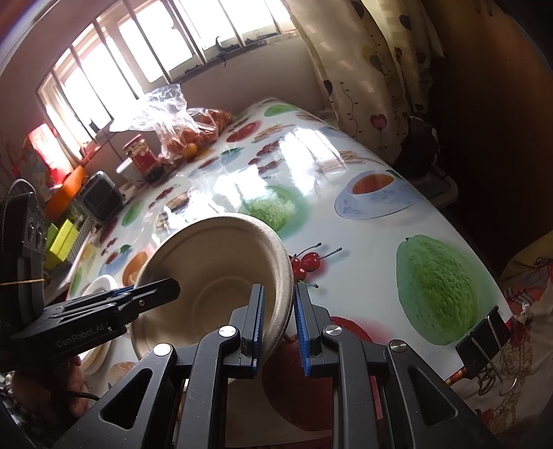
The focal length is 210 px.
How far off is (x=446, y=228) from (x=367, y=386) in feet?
0.537

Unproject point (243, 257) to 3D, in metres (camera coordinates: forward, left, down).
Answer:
(0.168, 0.026, 0.018)

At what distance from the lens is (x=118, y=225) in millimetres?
425

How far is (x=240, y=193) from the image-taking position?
28.9cm

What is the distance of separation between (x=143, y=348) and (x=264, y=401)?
0.096 m

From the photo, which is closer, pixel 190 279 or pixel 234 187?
pixel 190 279

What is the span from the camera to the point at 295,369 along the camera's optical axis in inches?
4.99

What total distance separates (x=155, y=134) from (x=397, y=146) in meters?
0.804

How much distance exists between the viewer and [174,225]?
1.000 feet

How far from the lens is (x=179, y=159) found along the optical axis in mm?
479

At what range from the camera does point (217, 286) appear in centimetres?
17.6

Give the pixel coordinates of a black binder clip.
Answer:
[484,335]

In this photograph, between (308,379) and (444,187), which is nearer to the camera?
(308,379)

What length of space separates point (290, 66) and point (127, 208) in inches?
26.94

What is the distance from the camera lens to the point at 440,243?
0.449 feet

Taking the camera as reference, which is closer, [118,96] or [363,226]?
[363,226]

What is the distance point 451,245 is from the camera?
13.2 centimetres

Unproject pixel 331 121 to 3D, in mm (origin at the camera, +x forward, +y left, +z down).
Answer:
(622, -185, -380)
